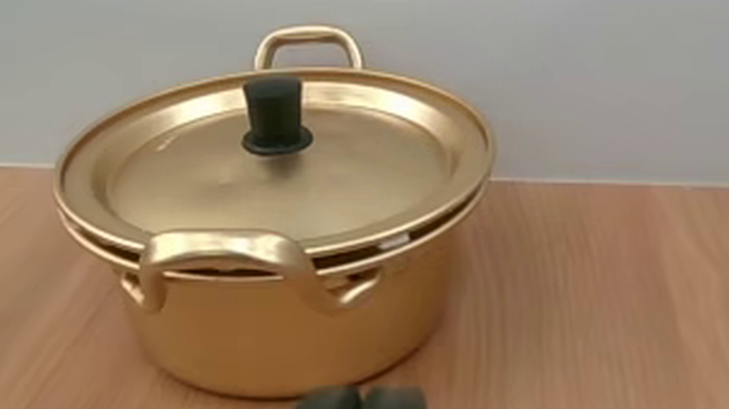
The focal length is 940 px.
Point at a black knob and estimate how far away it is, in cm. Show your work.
Pixel: (275, 126)
Edges: (277, 78), (277, 155)
Span in pixels = 155 - 78 = 77 px
Actual span ≈ 3.0 cm
Distance = focal length * actual span / span in pixels = 940 * 3.0 / 77 = 36.6 cm
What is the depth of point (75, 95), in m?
0.503
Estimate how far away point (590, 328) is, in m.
0.391
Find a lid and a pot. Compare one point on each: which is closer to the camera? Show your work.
Lid: at (335, 157), depth ≈ 36.5 cm
Pot: at (270, 215), depth ≈ 32.2 cm
Compare the depths: 32.2 < 36.5
Answer: pot
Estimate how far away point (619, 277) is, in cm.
42.5
